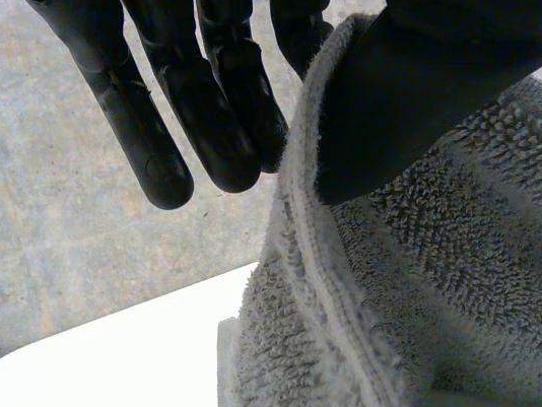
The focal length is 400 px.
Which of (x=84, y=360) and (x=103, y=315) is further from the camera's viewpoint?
(x=103, y=315)

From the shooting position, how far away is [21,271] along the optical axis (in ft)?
1.935

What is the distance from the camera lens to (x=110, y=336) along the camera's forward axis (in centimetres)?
54.6

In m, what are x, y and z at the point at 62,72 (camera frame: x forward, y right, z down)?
(0.580, -0.303, -0.191)

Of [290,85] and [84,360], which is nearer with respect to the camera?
[84,360]

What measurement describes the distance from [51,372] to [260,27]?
0.569 m

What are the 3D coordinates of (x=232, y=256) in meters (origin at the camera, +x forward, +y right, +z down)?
(0.652, -0.062, 0.086)

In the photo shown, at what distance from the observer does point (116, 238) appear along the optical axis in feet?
2.010

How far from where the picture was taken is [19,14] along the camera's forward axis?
0.563 meters

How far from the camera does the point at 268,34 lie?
2.105 ft

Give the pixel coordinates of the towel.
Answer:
(444, 295)

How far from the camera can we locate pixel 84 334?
0.576 metres

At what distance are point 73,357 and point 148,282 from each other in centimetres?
14.8

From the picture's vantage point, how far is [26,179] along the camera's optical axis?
0.581 meters

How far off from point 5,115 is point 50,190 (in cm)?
12.0

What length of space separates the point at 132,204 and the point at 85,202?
6.6 cm

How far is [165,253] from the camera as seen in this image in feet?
2.065
